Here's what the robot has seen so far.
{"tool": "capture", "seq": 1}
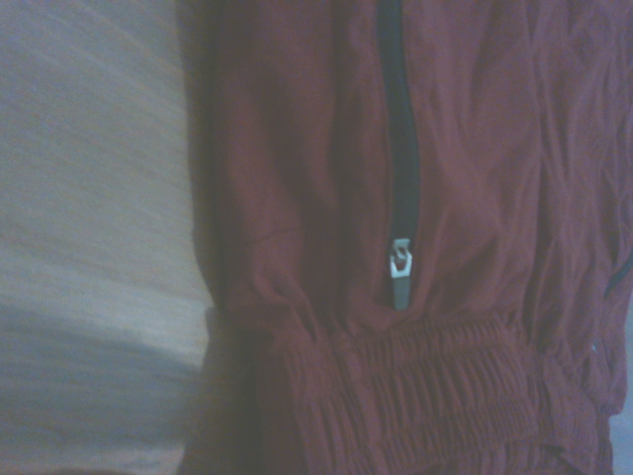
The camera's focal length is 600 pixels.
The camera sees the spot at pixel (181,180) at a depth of 147mm.
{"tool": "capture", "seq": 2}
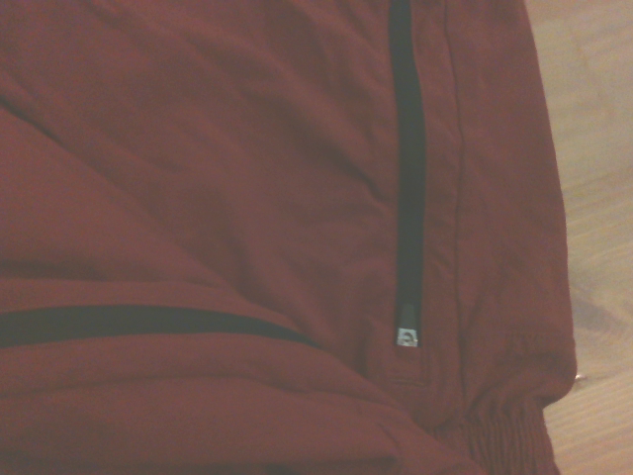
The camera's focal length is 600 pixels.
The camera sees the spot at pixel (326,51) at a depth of 259mm.
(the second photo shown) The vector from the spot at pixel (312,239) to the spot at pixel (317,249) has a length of 5mm.
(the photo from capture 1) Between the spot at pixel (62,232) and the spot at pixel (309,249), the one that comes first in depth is the spot at pixel (62,232).
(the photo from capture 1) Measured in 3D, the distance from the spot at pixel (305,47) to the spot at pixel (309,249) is 52mm.
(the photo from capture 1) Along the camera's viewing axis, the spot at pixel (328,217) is 161mm out.
